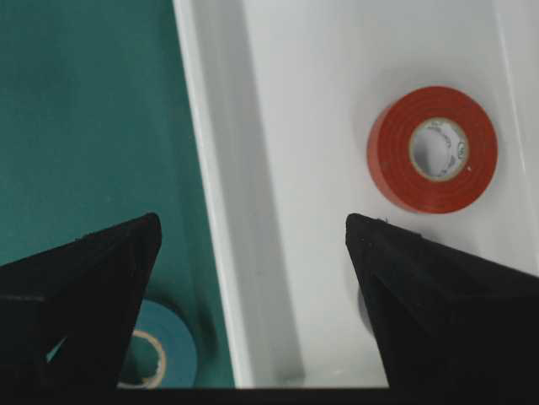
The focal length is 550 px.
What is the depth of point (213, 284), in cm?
31.3
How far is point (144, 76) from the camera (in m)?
0.310
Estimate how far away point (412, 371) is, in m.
0.117
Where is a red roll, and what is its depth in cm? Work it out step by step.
Position in the image: (440, 113)
Opposite edges: (367, 150), (497, 150)
Apparent size = 497 − 367 = 130 px
Real size ≈ 7.5 cm
Depth = focal length × real size / apparent size = 550 × 7.5 / 130 = 31.7 cm
